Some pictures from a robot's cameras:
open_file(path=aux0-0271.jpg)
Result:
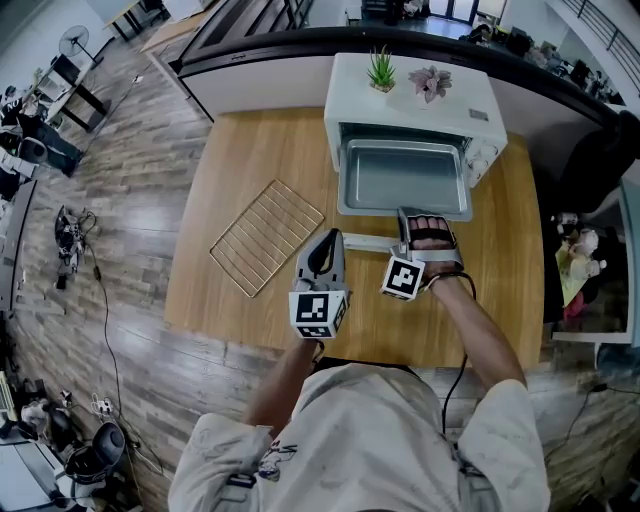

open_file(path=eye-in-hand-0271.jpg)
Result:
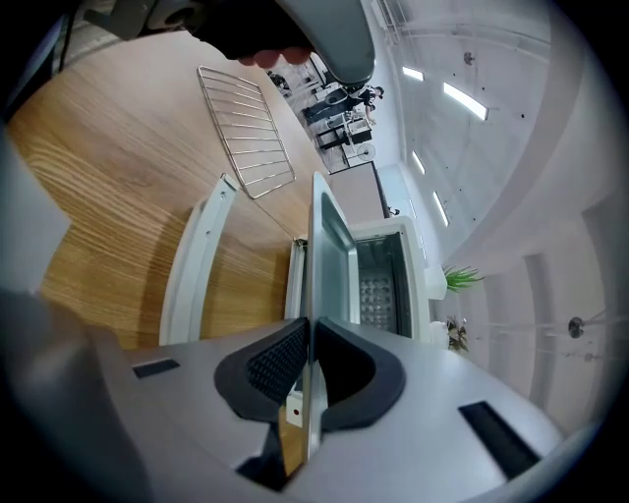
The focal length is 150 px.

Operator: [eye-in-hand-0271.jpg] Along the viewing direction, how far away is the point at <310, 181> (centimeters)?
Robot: 51.2
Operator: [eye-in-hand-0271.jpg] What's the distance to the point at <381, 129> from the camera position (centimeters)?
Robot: 410.9
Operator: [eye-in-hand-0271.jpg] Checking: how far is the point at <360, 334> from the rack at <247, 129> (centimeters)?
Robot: 39.5
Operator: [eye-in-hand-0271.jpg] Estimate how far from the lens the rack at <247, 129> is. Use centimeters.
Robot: 25.6
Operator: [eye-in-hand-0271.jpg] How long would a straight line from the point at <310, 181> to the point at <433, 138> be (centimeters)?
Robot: 566.8
